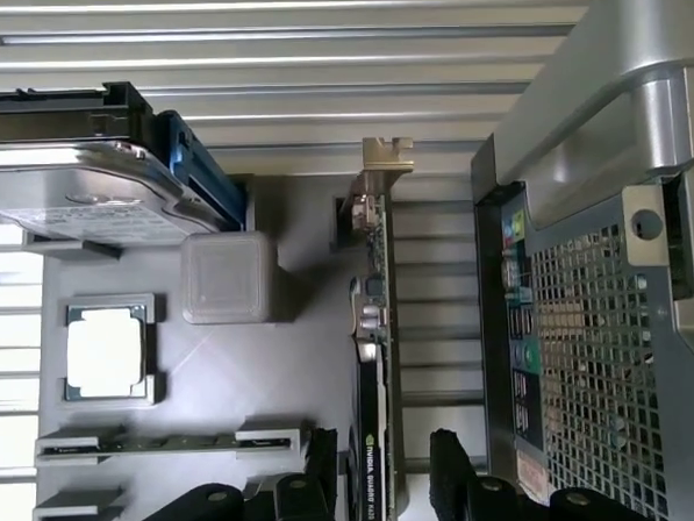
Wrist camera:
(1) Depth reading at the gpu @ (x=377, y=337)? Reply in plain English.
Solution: The picture puts the gpu @ (x=377, y=337) at a depth of 20.7 cm.
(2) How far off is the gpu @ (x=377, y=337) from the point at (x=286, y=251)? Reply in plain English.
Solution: The distance of the point at (x=286, y=251) from the gpu @ (x=377, y=337) is about 10.3 cm.
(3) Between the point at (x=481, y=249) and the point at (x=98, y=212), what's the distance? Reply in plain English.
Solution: The distance from the point at (x=481, y=249) to the point at (x=98, y=212) is 20.4 cm.
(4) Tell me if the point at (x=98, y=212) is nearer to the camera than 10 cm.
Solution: no
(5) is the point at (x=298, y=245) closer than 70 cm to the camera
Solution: yes
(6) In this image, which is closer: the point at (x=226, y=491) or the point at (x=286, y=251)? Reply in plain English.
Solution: Of the point at (x=226, y=491) and the point at (x=286, y=251), nearest the camera position is the point at (x=226, y=491).
